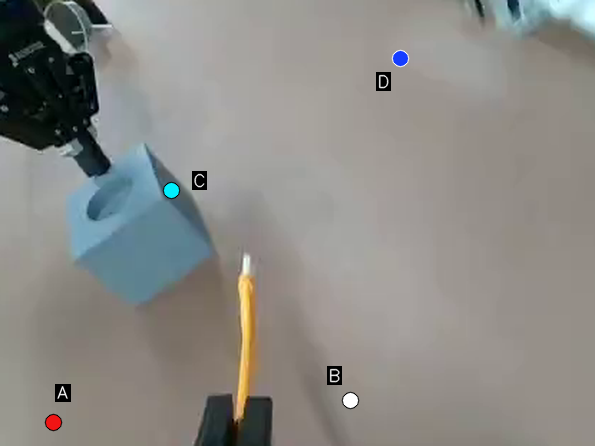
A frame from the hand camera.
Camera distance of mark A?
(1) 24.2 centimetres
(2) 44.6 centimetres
(2)
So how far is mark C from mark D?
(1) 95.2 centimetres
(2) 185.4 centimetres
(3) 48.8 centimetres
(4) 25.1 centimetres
(4)
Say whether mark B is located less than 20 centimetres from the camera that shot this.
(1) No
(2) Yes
(1)
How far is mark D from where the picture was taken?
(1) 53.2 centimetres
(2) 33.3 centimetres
(1)
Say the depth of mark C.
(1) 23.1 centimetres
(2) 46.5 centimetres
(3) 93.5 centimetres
(2)
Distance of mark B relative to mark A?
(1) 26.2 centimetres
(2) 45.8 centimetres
(1)
